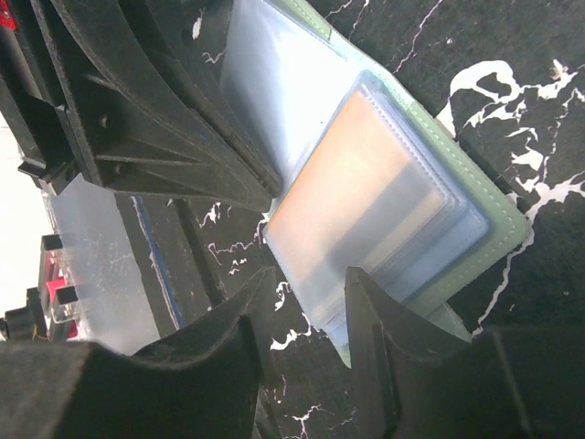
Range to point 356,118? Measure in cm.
14.7 cm
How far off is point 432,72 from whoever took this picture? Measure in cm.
13.2 cm
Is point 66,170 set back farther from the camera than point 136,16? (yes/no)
Yes
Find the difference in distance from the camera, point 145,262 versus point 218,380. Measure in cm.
32.0 cm
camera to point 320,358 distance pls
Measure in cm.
20.2 cm
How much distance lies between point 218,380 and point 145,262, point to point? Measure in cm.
34.5 cm
